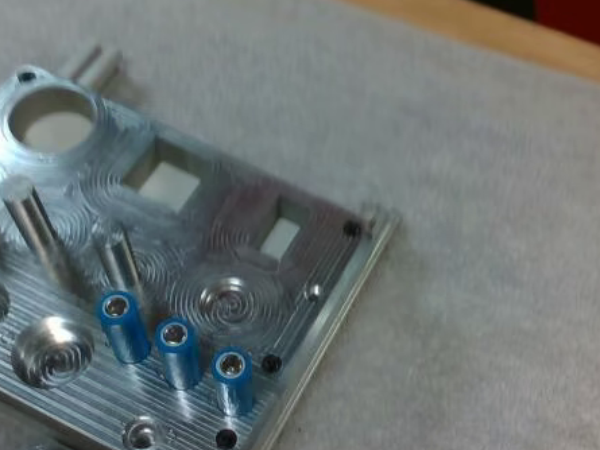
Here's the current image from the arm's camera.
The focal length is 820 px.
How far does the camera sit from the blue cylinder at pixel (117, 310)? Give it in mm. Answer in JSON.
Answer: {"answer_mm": 398}
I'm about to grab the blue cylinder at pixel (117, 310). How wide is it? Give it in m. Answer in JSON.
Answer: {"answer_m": 0.018}
